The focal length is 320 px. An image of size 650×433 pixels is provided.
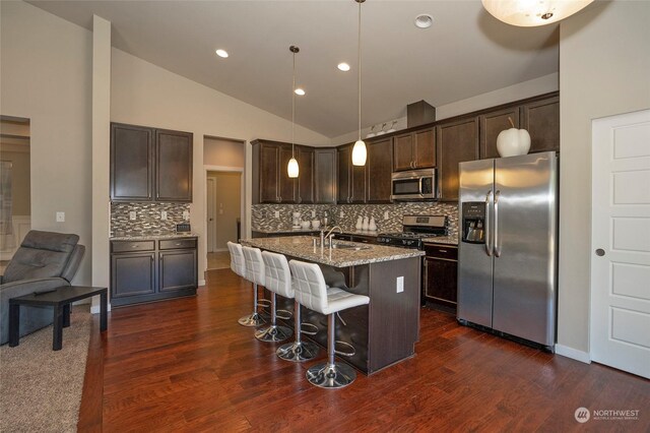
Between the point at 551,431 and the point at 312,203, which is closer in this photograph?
the point at 551,431

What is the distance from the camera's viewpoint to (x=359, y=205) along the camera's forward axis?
6.39 m

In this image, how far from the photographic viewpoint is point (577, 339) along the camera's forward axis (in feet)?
9.35

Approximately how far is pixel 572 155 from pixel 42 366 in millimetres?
4930

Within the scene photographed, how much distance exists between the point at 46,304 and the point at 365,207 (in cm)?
483

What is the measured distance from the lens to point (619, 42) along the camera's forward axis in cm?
259

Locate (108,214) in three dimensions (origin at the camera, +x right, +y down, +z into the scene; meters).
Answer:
(-2.90, -0.02, 4.27)

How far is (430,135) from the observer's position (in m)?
4.67

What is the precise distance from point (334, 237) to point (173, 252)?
2.80 m

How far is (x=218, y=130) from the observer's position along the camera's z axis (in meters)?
5.78

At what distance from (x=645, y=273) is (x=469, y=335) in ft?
5.10

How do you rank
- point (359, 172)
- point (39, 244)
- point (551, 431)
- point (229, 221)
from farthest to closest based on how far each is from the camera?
point (229, 221) > point (359, 172) > point (39, 244) > point (551, 431)

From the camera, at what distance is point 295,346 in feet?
9.55

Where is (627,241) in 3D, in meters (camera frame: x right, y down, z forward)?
(2.47, 0.20, 2.61)

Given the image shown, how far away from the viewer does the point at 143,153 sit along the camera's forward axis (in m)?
4.73

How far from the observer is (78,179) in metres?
4.51

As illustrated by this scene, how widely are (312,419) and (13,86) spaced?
210 inches

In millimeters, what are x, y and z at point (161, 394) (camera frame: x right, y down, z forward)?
(-1170, 1279, 2289)

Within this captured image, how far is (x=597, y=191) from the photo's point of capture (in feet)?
8.98

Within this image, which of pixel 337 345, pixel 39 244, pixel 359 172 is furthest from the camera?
pixel 359 172

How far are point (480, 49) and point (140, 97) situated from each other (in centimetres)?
488

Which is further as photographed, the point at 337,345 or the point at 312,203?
the point at 312,203

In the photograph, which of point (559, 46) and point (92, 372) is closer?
point (92, 372)
